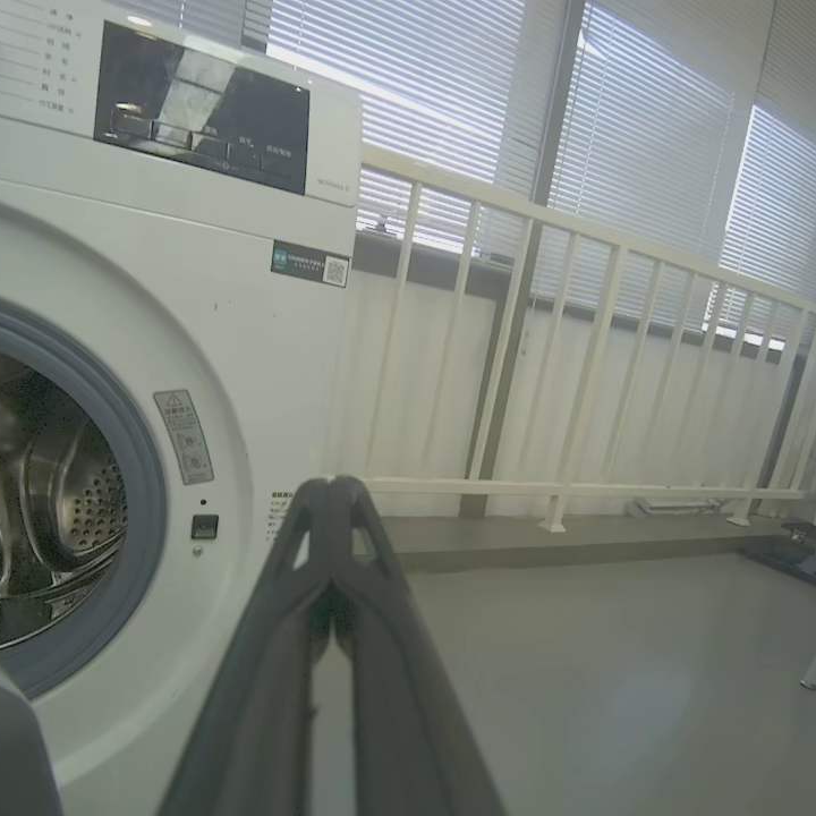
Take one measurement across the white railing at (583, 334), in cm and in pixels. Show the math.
True size ≈ 77.3 cm
Opposite edges: (529, 501), (618, 230)
Size in the image = sqrt((618 - 529)^2 + (501 - 230)^2) = 285 px
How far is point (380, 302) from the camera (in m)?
1.382
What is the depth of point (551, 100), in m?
1.468
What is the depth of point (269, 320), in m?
0.417
